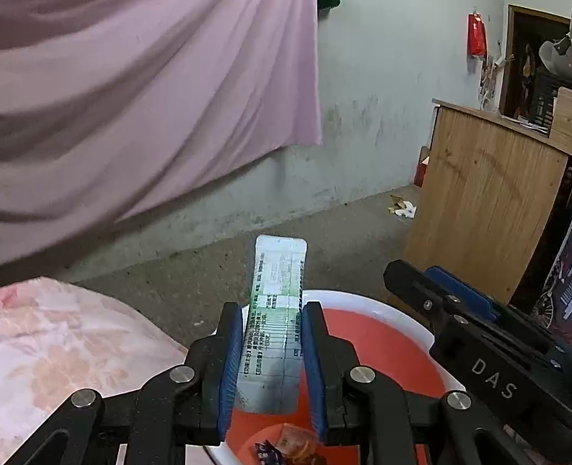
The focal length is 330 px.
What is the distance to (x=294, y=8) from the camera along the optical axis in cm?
101.7

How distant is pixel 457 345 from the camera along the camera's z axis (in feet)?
0.34

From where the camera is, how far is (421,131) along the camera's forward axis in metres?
2.08

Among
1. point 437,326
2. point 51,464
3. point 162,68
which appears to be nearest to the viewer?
point 51,464

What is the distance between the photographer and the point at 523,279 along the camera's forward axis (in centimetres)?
74.5

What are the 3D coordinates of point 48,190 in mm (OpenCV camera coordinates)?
(-696, -122, 766)

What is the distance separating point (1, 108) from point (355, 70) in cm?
147.6

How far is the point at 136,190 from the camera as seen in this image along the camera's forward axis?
96.5cm

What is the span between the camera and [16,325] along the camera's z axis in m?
0.22

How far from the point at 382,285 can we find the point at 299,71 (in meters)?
0.90

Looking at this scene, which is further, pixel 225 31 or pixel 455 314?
pixel 225 31

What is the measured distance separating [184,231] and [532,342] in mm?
1223

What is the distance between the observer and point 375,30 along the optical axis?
4.609ft

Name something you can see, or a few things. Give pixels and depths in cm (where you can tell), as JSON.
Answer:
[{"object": "wrappers", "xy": [291, 461], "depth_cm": 44.1}, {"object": "long green-and-white sachet wrapper", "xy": [275, 328], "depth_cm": 11.6}, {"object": "red basin", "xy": [378, 338], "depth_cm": 38.6}, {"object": "floral bedding", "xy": [1, 376]}]

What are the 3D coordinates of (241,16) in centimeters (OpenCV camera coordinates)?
(-14.2, -73.1, 92.0)

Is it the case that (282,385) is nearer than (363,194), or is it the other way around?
(282,385)

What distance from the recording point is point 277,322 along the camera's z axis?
4.62 inches

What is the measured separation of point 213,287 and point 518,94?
13.325 feet
